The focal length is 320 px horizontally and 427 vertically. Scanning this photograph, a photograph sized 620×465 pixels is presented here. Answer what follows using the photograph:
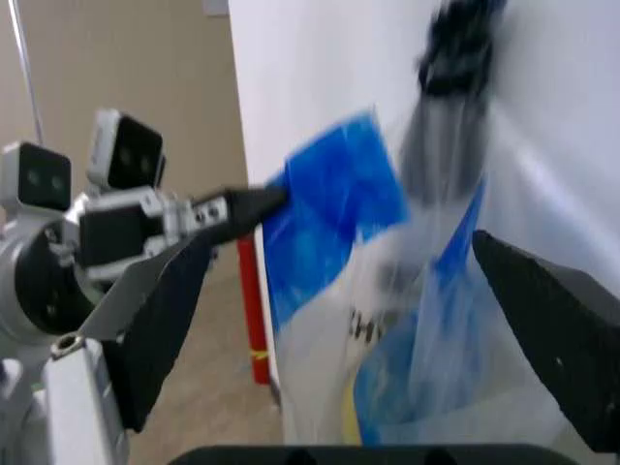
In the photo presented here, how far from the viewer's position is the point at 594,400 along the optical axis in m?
0.070

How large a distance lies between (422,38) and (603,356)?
276mm

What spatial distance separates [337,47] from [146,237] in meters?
0.332

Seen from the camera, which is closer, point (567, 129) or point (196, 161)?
point (567, 129)

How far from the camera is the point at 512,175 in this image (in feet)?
0.705

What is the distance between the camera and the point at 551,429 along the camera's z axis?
0.207m

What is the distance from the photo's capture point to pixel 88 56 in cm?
193.0

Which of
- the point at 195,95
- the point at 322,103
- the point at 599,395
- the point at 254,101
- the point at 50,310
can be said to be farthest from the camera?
the point at 195,95

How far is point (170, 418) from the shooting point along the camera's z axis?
1014 millimetres

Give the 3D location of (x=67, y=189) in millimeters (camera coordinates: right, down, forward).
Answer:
(-212, -30, 276)

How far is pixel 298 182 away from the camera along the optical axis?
176mm

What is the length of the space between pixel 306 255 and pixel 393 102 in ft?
0.720

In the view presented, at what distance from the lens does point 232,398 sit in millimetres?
1040

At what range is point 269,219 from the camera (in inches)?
7.13

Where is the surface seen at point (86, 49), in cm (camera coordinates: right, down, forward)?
(-136.2, -86.0, 192.4)

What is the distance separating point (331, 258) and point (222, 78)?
2.256 meters

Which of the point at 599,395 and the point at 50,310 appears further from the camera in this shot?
the point at 50,310

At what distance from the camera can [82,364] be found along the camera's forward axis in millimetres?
65

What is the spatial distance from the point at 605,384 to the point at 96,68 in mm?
2471

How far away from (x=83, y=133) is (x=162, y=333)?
2.371 meters

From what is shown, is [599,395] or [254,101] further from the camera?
[254,101]

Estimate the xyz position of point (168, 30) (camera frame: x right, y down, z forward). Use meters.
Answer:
(-0.914, -1.012, 2.057)

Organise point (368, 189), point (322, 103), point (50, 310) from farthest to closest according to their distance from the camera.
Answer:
1. point (322, 103)
2. point (50, 310)
3. point (368, 189)
